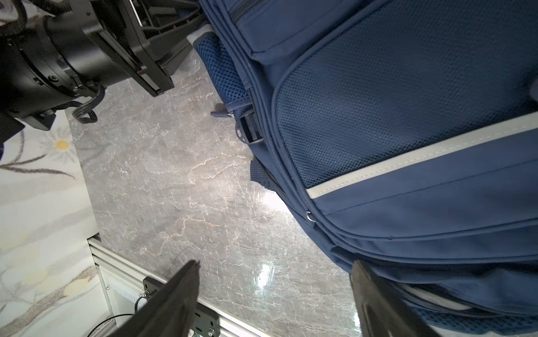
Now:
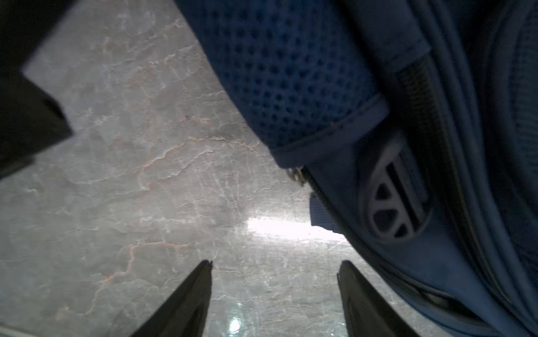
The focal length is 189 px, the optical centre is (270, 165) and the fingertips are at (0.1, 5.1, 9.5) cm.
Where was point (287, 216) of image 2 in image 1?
[288, 220]
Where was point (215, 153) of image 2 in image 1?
[239, 167]
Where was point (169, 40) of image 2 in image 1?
[208, 82]
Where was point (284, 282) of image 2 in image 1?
[284, 265]
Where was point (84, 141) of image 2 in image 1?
[154, 145]
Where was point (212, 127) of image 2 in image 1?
[238, 148]
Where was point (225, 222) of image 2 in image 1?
[244, 215]
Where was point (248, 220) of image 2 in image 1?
[260, 217]
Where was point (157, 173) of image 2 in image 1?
[200, 174]
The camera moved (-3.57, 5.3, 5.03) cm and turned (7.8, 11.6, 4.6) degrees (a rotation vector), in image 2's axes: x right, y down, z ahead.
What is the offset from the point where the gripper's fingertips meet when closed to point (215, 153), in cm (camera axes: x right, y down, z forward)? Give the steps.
Same point in image 1: (239, 167)
Lens distortion: small
Without the rotation = (239, 167) rotated by (-7.8, -11.6, -4.6) degrees = (198, 198)
Disparity in y = 198 − 153 = 45 px
Pixels from centre = 198 − 165 = 33 px
Depth = (focal length × move down − pixels from centre × move ahead) ÷ disparity = (189 × 5.3 − 33 × 5.03) ÷ 45 = (1001.7 − 165.99) ÷ 45 = 835.71 ÷ 45 = 18.6 cm
Right of the camera = (x − centre x) × depth ÷ focal length = (215 − 270) × 18.6 ÷ 189 = -5.4 cm
Down from the camera = (y − centre y) × depth ÷ focal length = (153 − 165) × 18.6 ÷ 189 = -1.2 cm
From the fingertips = (right, down, depth) − fingertips = (-5.4, -1.2, 18.6) − (0.1, 5.1, 9.5) = (-5.5, -6.3, 9.1) cm
Would closing now pinch that exact spot? no
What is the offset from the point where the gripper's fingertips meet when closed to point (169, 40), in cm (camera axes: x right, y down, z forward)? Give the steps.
Same point in image 1: (208, 82)
Lens distortion: small
Without the rotation = (208, 82) rotated by (-7.8, -11.6, -4.6) degrees = (160, 112)
Disparity in y = 112 − 40 = 72 px
Pixels from centre = 112 − 165 = -53 px
Depth = (focal length × move down − pixels from centre × move ahead) ÷ disparity = (189 × 5.3 − (-53) × 5.03) ÷ 72 = (1001.7 − (-266.59)) ÷ 72 = 1268.29 ÷ 72 = 17.6 cm
Right of the camera ≈ -9.5 cm
Down from the camera ≈ -10.9 cm
From the fingertips = (right, down, depth) − fingertips = (-9.5, -10.9, 17.6) − (0.1, 5.1, 9.5) = (-9.6, -16.0, 8.1) cm
Would closing now pinch that exact spot? no
